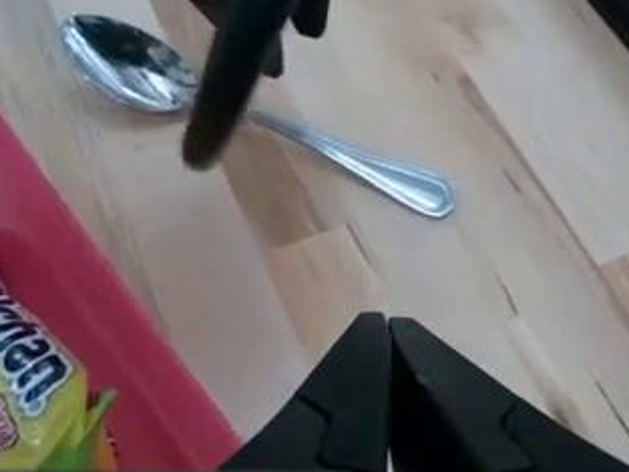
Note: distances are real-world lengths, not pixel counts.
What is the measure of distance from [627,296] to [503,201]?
0.213 ft

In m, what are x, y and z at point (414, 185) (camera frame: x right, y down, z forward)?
(0.044, -0.022, 0.283)

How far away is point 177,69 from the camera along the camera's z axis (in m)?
0.281

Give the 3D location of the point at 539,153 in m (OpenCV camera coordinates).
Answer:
(0.105, -0.038, 0.301)

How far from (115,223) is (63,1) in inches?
4.94

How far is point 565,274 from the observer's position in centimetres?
27.2

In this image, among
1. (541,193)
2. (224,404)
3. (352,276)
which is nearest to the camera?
(224,404)

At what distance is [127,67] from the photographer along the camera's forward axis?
0.271m

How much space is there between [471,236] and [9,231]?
185 millimetres

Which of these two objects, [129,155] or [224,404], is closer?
[224,404]

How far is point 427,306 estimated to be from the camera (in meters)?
0.259

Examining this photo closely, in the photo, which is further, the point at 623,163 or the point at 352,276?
the point at 623,163

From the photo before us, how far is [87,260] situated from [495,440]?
0.663 ft

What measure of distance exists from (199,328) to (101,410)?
0.299 feet

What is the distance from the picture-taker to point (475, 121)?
0.306 meters

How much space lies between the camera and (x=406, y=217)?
0.908ft

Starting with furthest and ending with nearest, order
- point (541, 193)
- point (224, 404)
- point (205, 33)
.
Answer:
point (205, 33), point (541, 193), point (224, 404)

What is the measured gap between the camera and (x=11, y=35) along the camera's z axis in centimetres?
29.8

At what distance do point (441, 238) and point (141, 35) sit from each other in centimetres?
15.5

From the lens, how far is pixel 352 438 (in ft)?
0.213

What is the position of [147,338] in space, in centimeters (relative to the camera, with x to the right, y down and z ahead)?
(-6.0, 3.7, 23.9)

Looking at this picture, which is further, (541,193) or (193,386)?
(541,193)

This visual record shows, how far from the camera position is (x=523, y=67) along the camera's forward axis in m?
0.326
